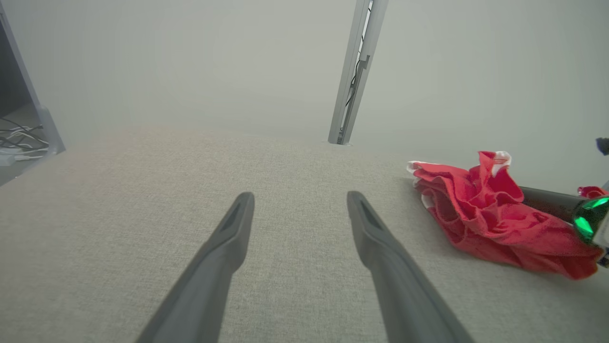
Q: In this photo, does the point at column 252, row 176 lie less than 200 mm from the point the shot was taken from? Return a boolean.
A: False
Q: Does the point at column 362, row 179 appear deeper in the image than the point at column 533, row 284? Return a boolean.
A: True
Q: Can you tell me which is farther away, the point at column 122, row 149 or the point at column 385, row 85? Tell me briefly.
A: the point at column 385, row 85
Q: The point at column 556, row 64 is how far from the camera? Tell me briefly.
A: I'd estimate 595 mm.
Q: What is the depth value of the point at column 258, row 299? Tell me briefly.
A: 173 mm from the camera.
